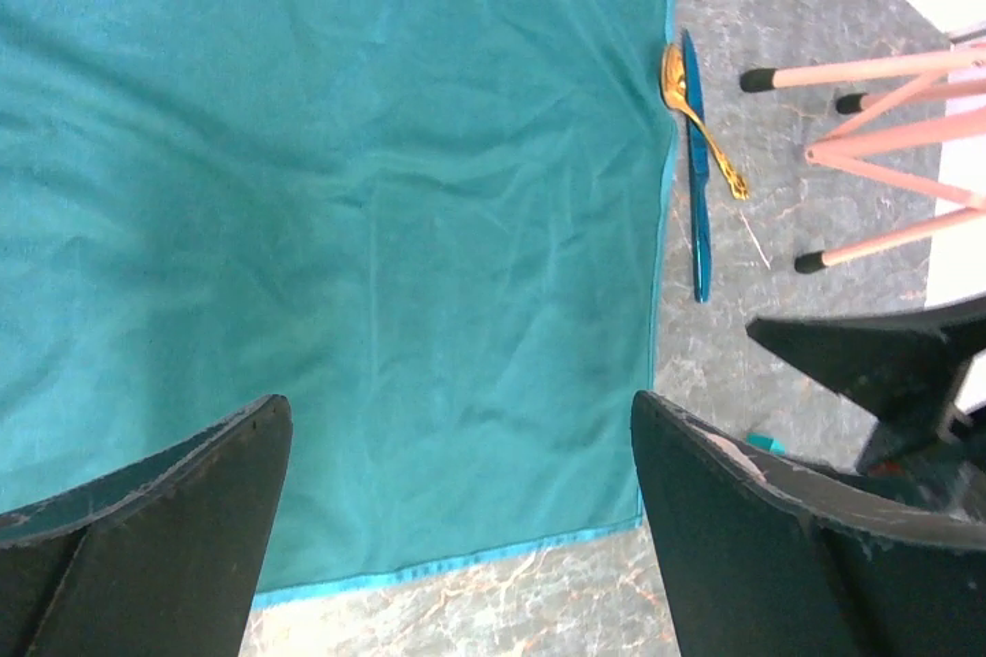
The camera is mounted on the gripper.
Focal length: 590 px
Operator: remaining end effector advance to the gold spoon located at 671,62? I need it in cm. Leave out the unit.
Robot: 35.5
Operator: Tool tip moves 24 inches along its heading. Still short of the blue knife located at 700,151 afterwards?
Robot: no
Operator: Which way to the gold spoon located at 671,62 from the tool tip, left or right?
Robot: right
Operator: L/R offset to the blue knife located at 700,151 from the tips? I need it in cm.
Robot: right 19.6
